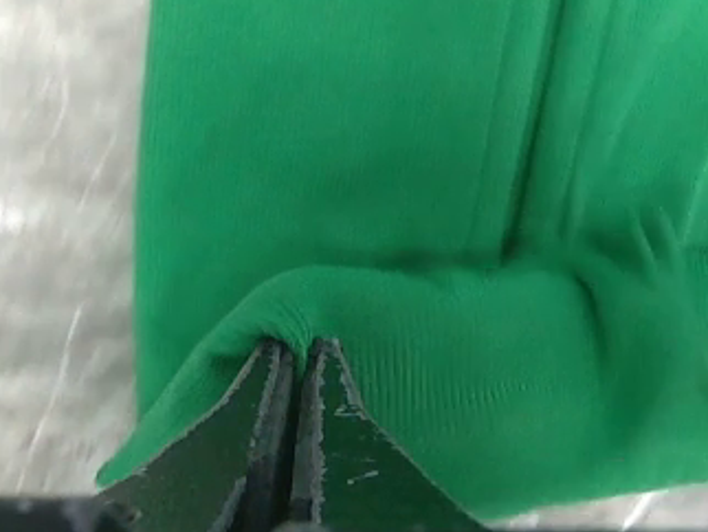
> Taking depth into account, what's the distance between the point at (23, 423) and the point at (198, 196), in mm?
Looks like 70 mm.
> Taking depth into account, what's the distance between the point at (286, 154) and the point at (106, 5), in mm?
Looks like 52 mm.
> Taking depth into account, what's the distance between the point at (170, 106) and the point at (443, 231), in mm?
Looks like 74 mm.
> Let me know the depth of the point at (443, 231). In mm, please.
Maybe 220 mm.
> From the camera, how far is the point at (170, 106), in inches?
7.6 in or so.
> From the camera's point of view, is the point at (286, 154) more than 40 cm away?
nope
